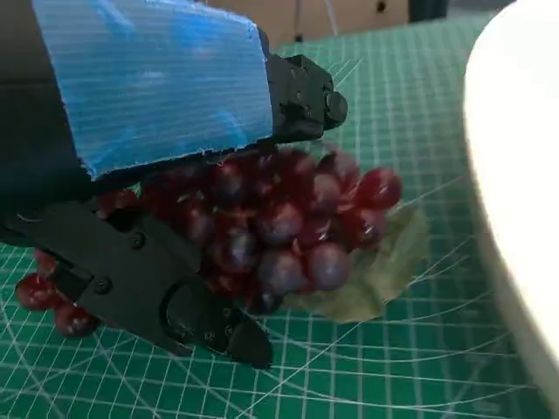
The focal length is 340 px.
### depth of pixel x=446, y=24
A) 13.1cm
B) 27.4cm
B) 27.4cm

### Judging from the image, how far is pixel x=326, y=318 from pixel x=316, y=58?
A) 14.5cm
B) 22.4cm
B) 22.4cm

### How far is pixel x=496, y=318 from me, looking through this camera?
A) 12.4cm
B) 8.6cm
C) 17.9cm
A) 12.4cm

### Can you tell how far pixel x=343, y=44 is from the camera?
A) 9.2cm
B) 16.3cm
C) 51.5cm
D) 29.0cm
D) 29.0cm

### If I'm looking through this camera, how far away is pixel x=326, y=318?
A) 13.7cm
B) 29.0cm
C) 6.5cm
A) 13.7cm

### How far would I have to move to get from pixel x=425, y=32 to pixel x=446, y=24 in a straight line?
1.9cm

